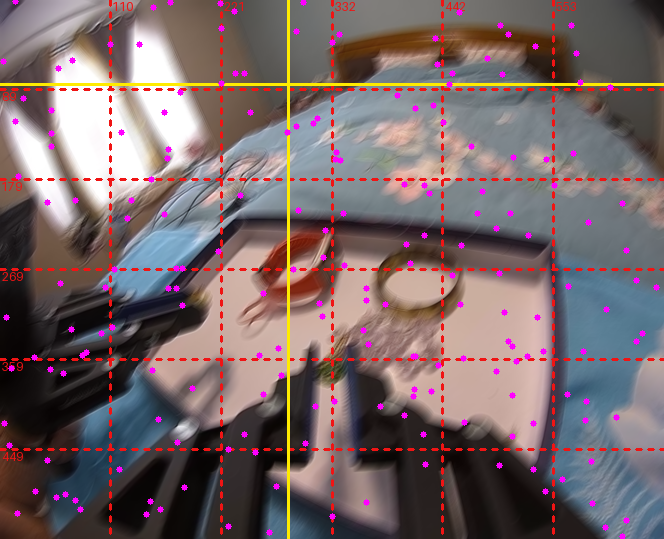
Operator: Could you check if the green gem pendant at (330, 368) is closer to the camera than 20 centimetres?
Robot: yes
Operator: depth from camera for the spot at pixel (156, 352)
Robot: 21.5 centimetres
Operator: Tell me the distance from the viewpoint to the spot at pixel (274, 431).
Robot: 6.9 centimetres
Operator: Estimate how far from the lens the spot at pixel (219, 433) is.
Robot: 6.9 centimetres
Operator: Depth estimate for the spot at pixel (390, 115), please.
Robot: 70.3 centimetres
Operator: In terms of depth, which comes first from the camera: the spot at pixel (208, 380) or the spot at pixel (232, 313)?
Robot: the spot at pixel (208, 380)
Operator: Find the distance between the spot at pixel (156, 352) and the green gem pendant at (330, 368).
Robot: 19.1 centimetres
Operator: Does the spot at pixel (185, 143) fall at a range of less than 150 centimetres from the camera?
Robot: no
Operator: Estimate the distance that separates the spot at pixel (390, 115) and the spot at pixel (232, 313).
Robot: 72.7 centimetres
